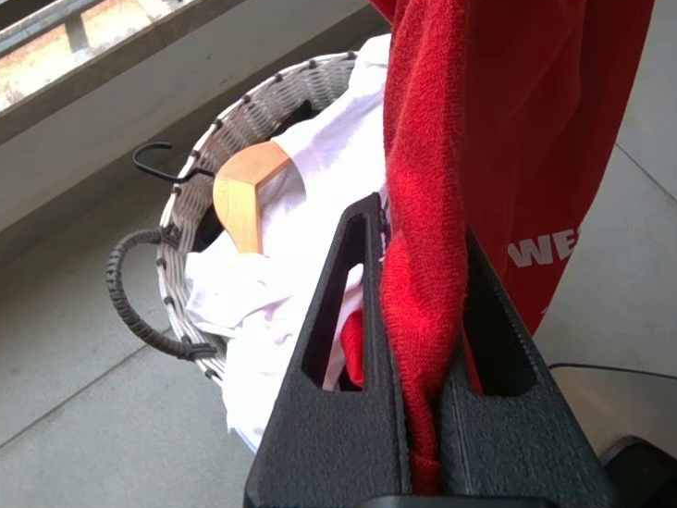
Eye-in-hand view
Q: What's the camera-distance offset of the spot at (x=82, y=424) beyond the spot at (x=218, y=288), in cm? No need to be exact. Reply in plain English.
A: Something like 29 centimeters.
Q: Of the spot at (x=361, y=446) and the spot at (x=307, y=74), which sits deeper in the scene? Reply in plain English.
A: That's the spot at (x=307, y=74).
Q: In this image, which is closer: the spot at (x=309, y=477) or the spot at (x=26, y=303)? Reply in plain English.
A: The spot at (x=309, y=477), I think.
Q: I want to know how far the spot at (x=411, y=285) is from the camera. Use cm. No need to be exact. Reply in plain English.
A: The depth is 9 centimeters.
Q: how far apart the spot at (x=218, y=288) and the spot at (x=26, y=303)
Use cm. No need to be exact. Reply in plain English.
A: They're about 51 centimeters apart.
